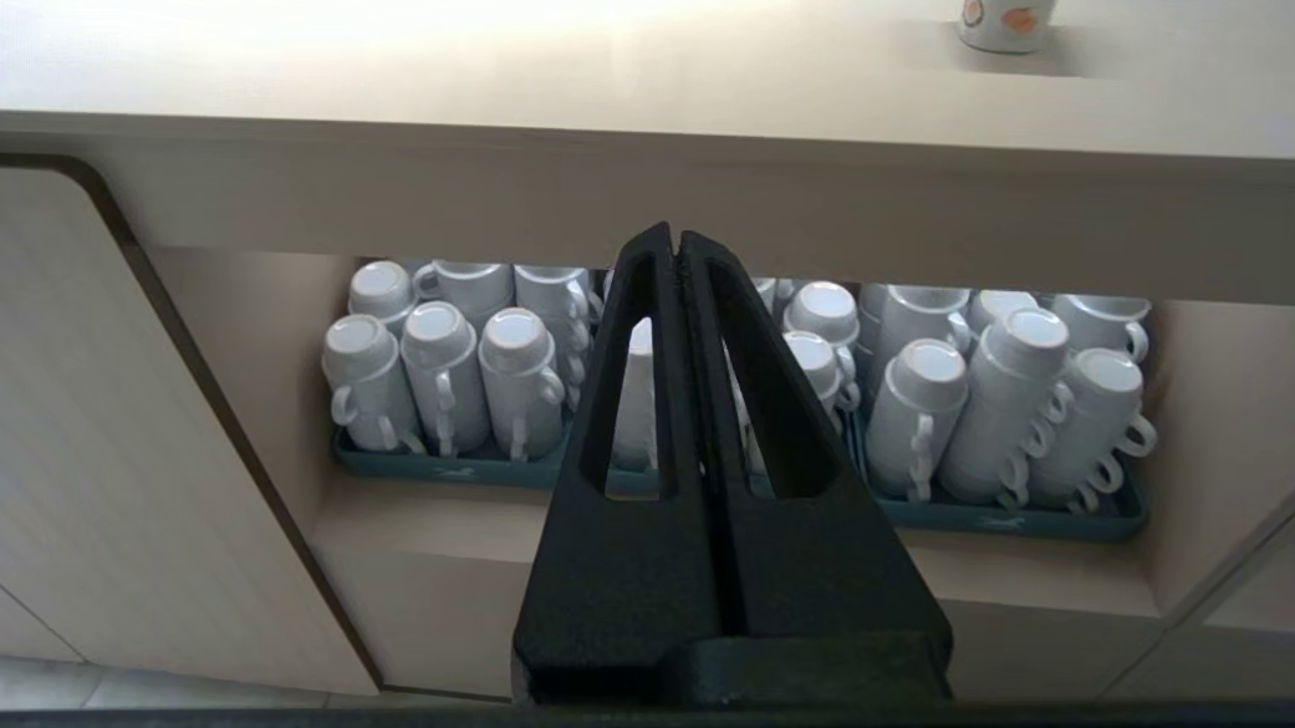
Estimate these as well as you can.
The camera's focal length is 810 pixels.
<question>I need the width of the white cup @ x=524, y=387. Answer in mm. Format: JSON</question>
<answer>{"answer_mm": 73}</answer>
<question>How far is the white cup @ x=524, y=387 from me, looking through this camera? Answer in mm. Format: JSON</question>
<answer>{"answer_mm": 772}</answer>
